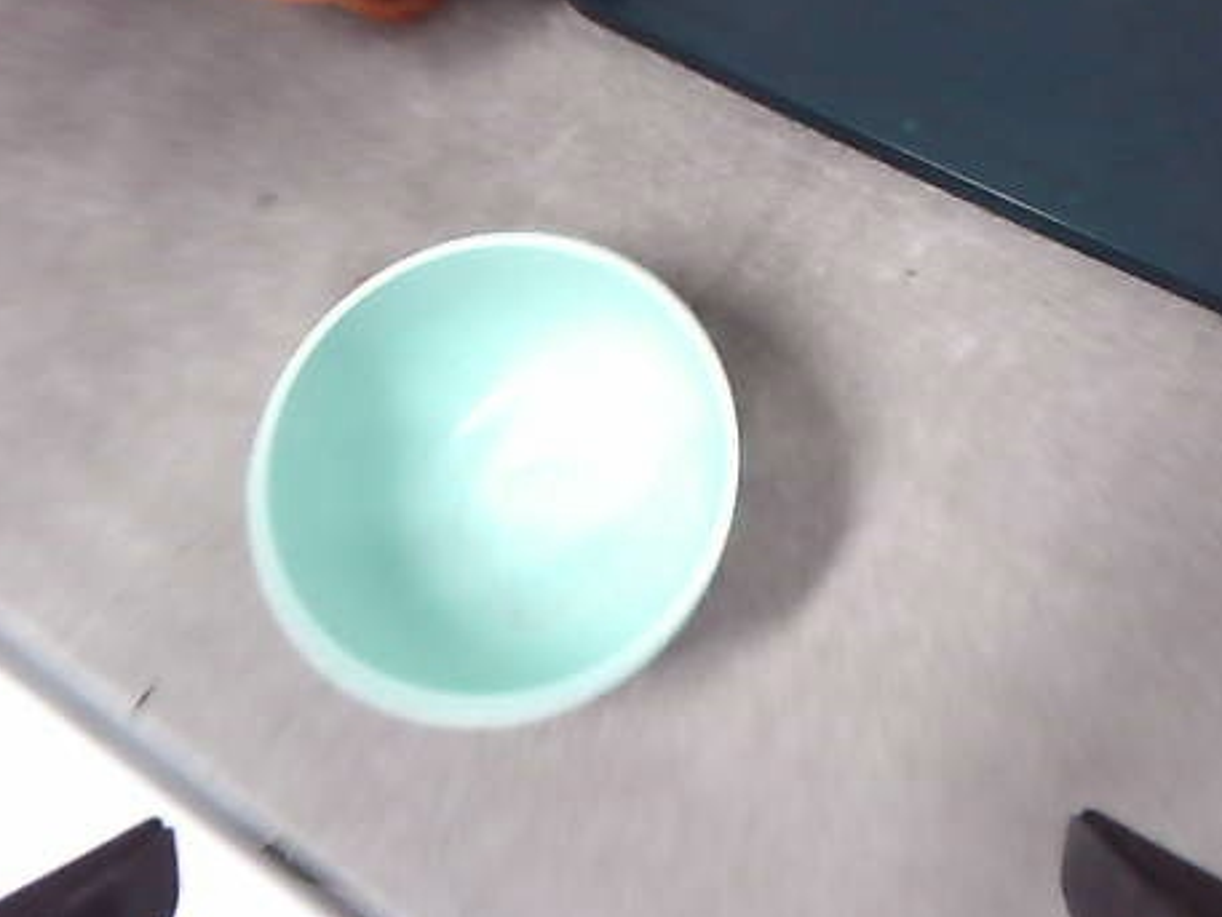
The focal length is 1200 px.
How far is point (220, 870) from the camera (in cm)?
34.0
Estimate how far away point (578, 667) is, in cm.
30.5
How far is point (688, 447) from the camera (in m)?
0.306
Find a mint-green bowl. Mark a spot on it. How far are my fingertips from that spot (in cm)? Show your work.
Where the fingertips would meet: pixel (630, 853), depth ≈ 12.3 cm
Mint-green bowl: pixel (496, 466), depth ≈ 33.3 cm
Forward = object depth − fingertip depth = 33.3 − 12.3 = 21.0 cm
Right of the fingertips ≈ -3.5 cm
Down from the fingertips ≈ -5.7 cm
Straight-line distance = √(forward² + right² + down²) = √(21.0² + (-3.5)² + (-5.7)²) = 22.0 cm
